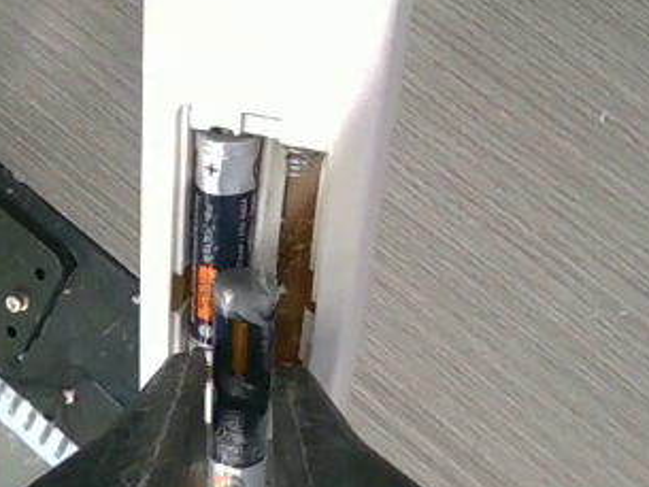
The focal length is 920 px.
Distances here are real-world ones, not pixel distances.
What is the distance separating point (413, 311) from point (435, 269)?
0.020 meters

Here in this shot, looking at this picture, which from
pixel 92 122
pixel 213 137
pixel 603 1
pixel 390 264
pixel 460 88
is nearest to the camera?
pixel 213 137

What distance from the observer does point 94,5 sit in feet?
1.213

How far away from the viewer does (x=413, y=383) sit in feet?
1.212

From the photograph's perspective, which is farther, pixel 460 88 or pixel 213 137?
pixel 460 88

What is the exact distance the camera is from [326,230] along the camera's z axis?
138 millimetres

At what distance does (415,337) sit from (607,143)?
0.103m

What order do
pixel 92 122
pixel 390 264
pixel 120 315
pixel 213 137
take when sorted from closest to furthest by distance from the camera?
pixel 213 137 → pixel 390 264 → pixel 92 122 → pixel 120 315

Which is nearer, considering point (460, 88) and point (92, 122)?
point (460, 88)

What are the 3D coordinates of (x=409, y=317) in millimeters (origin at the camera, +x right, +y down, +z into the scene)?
(32, 29, 361)

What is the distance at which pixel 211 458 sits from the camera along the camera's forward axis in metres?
0.147

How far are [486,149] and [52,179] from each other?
195 millimetres

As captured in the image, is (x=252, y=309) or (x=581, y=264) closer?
(x=252, y=309)

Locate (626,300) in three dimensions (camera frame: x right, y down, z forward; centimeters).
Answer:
(10.4, 2.0, 32.7)

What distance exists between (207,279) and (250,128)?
1.06 inches

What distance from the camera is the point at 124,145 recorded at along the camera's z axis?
1.266 ft

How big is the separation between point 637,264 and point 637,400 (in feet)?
0.170

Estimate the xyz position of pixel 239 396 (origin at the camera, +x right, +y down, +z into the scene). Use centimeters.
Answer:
(-1.4, 2.4, 14.4)

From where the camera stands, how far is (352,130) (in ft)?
0.427

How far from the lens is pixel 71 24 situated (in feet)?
1.238

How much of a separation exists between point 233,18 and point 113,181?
278 millimetres

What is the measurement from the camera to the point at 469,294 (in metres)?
0.348

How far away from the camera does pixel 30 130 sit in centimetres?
40.2
